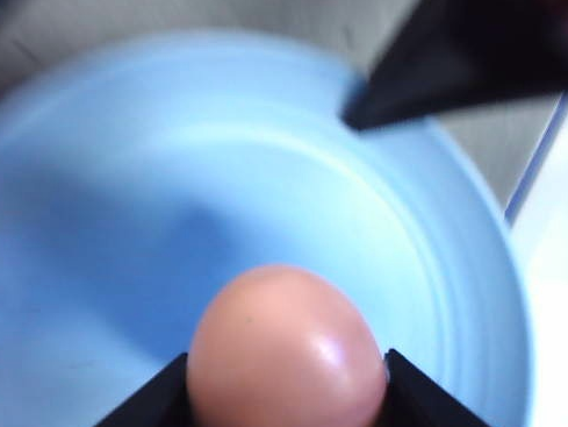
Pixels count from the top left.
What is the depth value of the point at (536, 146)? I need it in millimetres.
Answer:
Looks like 311 mm.
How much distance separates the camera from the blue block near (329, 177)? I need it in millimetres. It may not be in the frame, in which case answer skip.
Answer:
skip
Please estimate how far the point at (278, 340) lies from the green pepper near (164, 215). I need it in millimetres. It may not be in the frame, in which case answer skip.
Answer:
skip
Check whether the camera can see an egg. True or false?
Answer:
true
